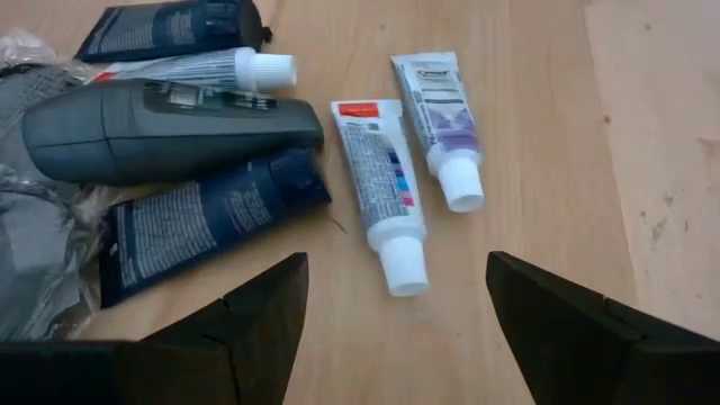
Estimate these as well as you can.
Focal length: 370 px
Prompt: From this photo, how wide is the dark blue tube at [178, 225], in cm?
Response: 3.2 centimetres

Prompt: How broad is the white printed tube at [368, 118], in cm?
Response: 2.5 centimetres

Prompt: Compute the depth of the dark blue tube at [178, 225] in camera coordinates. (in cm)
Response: 14.5 centimetres

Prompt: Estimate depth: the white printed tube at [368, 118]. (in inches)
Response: 7.1 inches

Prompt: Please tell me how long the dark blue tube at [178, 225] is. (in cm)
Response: 9.8 centimetres

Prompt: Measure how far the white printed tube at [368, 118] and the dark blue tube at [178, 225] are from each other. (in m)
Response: 0.098 metres

